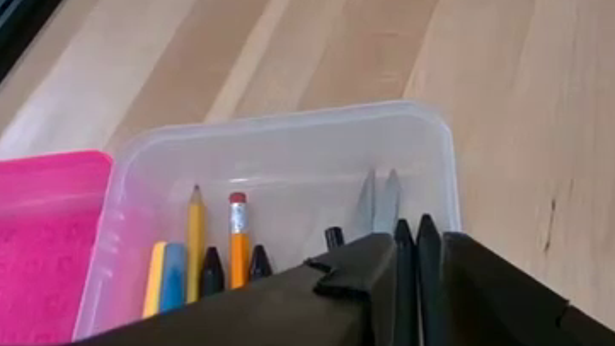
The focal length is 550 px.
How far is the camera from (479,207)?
0.702 feet

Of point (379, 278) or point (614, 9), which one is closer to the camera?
point (379, 278)

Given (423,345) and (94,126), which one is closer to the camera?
(423,345)

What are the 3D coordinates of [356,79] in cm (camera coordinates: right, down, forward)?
(2.4, -4.5, 26.3)

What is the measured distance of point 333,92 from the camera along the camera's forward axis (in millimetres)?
263

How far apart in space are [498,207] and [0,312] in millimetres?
217

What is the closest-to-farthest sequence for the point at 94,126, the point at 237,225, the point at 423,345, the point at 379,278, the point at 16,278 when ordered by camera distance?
the point at 379,278 < the point at 423,345 < the point at 237,225 < the point at 16,278 < the point at 94,126

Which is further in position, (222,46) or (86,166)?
(222,46)

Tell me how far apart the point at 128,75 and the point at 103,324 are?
0.504ft

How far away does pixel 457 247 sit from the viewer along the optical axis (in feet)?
0.310

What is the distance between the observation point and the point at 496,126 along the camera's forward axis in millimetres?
229

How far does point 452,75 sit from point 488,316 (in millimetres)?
190

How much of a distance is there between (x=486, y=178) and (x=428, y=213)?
0.097ft

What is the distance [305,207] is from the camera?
23.3 cm

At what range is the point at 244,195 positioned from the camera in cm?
24.0

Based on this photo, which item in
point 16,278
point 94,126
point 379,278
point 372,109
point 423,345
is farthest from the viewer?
point 94,126

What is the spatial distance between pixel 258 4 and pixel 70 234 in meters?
0.154

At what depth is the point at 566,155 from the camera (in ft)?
0.702

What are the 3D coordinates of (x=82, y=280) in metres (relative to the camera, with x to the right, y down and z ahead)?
(-0.097, 0.046, 0.247)

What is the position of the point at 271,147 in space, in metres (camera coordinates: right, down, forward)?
(-0.014, -0.010, 0.226)

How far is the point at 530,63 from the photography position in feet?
0.787

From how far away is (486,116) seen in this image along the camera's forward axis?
9.17 inches
